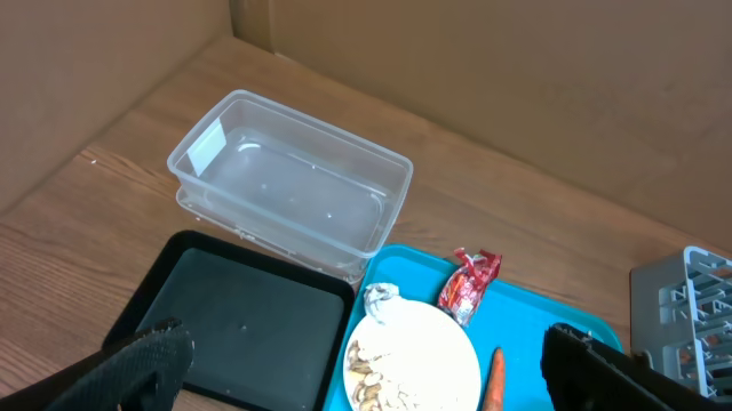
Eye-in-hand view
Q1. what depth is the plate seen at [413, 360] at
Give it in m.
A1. 0.508

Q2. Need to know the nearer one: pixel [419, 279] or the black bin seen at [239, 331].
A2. black bin seen at [239, 331]

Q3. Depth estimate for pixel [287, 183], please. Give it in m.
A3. 0.630

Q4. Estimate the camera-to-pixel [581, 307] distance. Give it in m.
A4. 0.611

